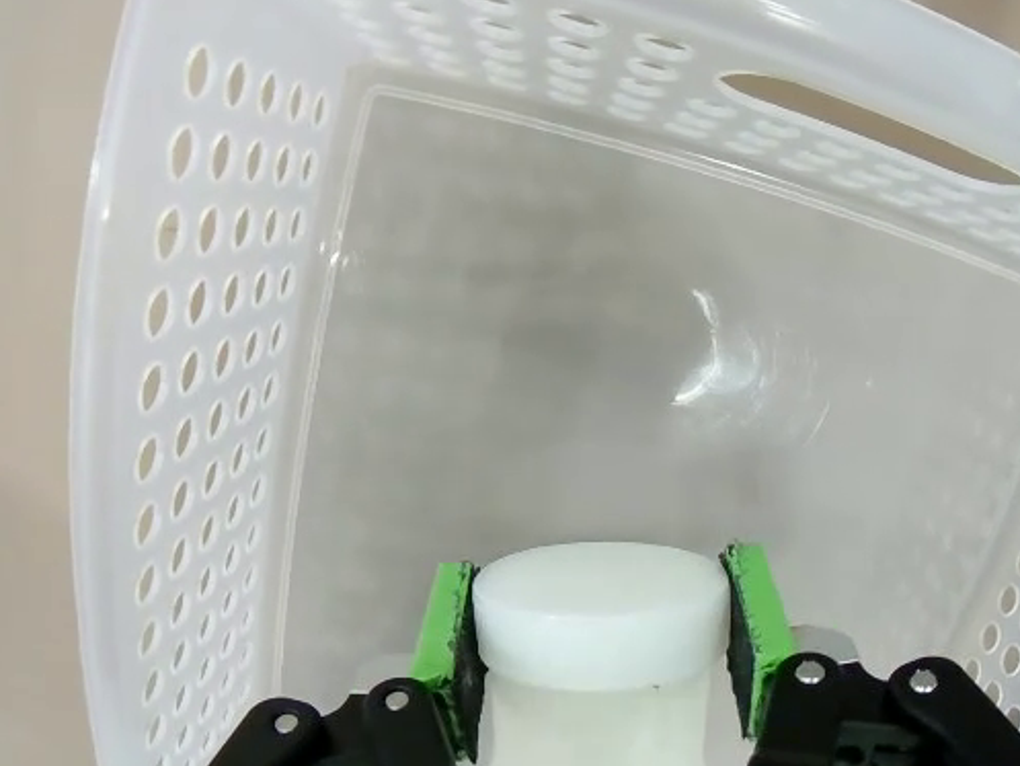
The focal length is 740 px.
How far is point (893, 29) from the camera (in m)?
0.078
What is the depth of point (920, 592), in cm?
18.3
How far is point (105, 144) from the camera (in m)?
0.079
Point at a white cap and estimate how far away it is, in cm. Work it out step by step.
Pixel: (573, 617)
Edges: (477, 617), (727, 617)
Apparent size = 727 - 477 = 250 px
Real size ≈ 4.8 cm
Depth = focal length * real size / apparent size = 740 * 4.8 / 250 = 14.2 cm
